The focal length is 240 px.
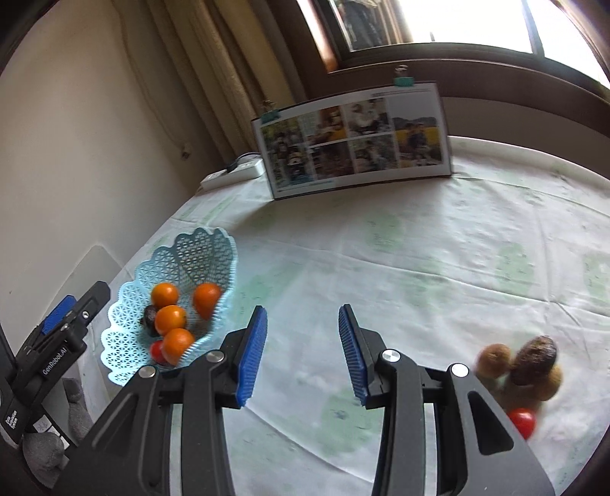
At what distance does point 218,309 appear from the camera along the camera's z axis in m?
0.169

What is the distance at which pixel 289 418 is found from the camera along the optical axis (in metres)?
0.145

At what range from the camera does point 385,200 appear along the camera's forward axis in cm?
29.3

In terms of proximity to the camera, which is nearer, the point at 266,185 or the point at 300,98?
the point at 266,185

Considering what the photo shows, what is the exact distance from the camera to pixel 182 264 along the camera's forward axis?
30.2 centimetres

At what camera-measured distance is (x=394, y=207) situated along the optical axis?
0.909 ft

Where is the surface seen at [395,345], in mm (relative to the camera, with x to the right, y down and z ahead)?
(71, 72, 161)

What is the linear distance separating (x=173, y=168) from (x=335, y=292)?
2.759 ft

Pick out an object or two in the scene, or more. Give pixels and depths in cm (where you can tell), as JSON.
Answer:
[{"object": "light blue lattice basket", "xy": [206, 248], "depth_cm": 28.9}, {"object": "red tomato", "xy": [522, 422]}, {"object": "dark fruit", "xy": [533, 358]}, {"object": "photo board", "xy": [358, 148], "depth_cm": 31.2}]

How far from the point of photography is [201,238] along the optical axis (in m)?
0.289

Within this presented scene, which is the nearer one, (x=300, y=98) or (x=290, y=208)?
(x=290, y=208)

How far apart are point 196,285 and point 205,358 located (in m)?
0.244

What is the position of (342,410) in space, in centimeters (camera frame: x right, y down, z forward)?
(2.8, 11.3, 13.8)

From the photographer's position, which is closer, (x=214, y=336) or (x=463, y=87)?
(x=214, y=336)

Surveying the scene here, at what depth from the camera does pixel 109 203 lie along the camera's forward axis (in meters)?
0.593

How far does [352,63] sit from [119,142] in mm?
861

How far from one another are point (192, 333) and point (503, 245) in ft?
1.155

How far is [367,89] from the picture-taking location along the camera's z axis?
0.869 feet
